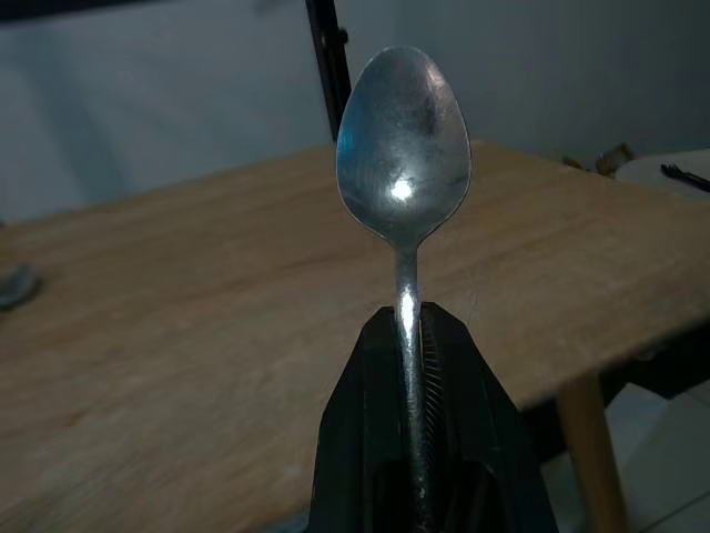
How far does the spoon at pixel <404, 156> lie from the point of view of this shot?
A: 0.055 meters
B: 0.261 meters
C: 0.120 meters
C
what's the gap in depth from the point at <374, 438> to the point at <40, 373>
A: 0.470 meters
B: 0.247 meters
B
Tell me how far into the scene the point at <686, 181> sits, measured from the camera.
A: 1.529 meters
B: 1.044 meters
B
